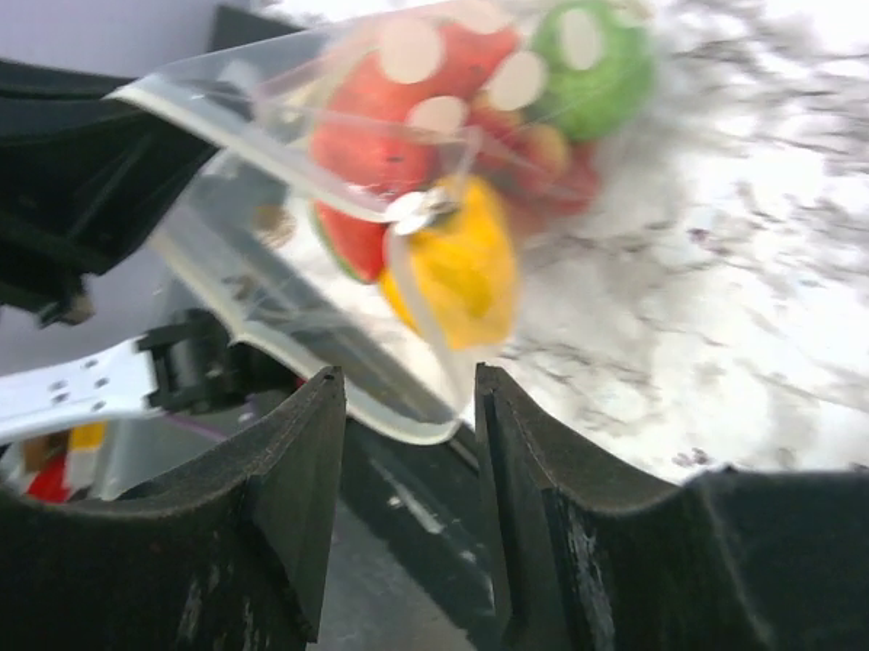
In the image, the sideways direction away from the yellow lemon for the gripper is left.
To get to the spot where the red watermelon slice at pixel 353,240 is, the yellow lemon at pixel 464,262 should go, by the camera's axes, 0.050 metres left, 0.010 metres up and 0.002 metres back.
